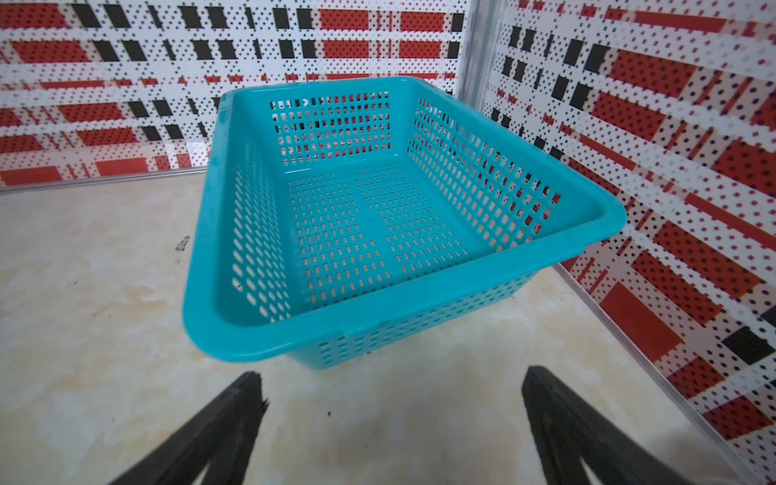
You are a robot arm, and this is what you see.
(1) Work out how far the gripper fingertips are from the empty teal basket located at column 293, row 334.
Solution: About 1.9 inches from the empty teal basket located at column 293, row 334.
